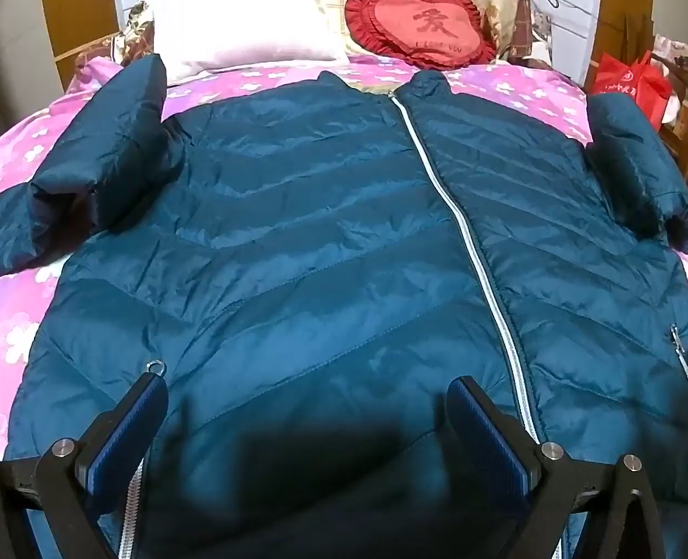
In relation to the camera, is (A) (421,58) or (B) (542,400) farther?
(A) (421,58)

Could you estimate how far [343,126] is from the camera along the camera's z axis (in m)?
0.31

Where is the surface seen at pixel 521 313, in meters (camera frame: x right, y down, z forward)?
(0.101, 0.018, 0.170)

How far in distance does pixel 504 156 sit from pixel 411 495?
32.3 cm

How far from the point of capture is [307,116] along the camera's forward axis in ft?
1.04

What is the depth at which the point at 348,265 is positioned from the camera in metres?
0.18

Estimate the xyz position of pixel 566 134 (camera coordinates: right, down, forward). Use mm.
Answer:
(401, -255, 460)

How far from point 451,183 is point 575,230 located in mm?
113

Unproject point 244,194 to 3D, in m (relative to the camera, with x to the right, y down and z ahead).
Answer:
(-0.072, -0.063, 0.233)

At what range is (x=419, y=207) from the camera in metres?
0.23

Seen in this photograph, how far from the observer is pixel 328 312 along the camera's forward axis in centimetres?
15.3

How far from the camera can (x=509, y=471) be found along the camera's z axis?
0.07 meters

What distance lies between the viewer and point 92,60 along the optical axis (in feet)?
1.65

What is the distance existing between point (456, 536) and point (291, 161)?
0.27 m

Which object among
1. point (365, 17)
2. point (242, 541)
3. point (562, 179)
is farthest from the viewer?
point (365, 17)

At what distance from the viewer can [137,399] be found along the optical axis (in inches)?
3.30

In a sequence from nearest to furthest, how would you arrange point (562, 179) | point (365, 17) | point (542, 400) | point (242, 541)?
1. point (242, 541)
2. point (542, 400)
3. point (562, 179)
4. point (365, 17)

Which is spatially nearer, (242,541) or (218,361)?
(242,541)

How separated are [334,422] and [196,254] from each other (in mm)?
125

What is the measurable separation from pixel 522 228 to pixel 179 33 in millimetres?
742

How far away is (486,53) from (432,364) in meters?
1.04

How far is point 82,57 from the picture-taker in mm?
543

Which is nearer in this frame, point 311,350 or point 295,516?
point 295,516
